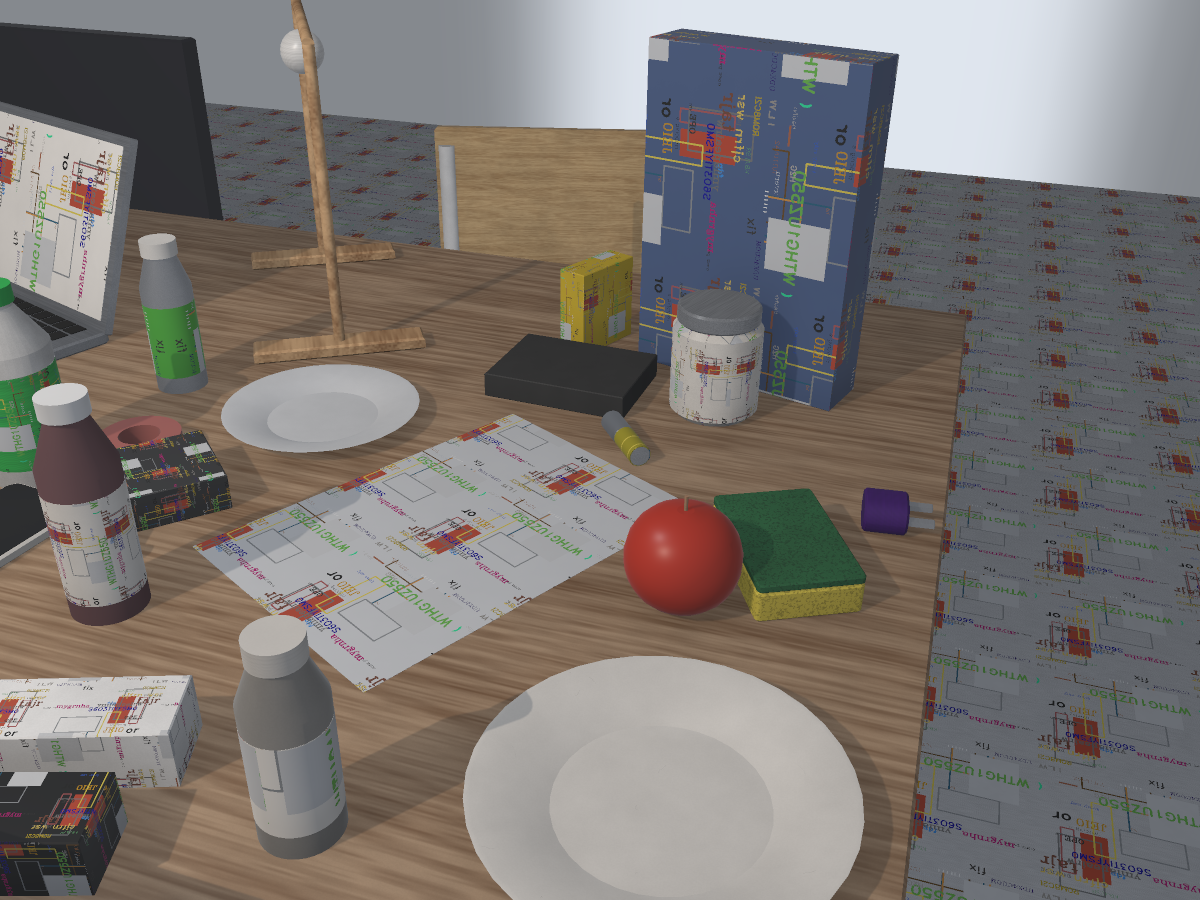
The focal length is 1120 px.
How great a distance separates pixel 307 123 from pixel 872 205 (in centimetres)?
63.5

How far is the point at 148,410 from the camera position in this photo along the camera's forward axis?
970 mm

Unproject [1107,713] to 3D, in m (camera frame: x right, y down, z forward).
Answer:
(0.867, 0.450, 1.923)

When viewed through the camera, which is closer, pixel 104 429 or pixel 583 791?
pixel 583 791

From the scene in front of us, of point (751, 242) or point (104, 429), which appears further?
point (751, 242)

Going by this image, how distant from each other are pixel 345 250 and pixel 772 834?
92.8cm

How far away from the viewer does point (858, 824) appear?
1.823ft

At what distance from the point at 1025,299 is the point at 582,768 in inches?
132.44

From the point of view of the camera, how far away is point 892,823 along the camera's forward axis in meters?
0.580

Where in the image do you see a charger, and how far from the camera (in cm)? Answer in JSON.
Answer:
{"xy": [891, 512], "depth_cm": 80.3}

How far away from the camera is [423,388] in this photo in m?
1.015

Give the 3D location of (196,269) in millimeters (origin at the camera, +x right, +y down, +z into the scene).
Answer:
(-456, -204, 1272)

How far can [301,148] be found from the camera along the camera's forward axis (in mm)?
5115

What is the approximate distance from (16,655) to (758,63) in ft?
2.229

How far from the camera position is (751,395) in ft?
3.125

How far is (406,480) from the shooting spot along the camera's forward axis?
87.3cm

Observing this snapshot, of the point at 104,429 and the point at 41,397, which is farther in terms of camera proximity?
the point at 104,429

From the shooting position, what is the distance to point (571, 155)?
6.468 ft
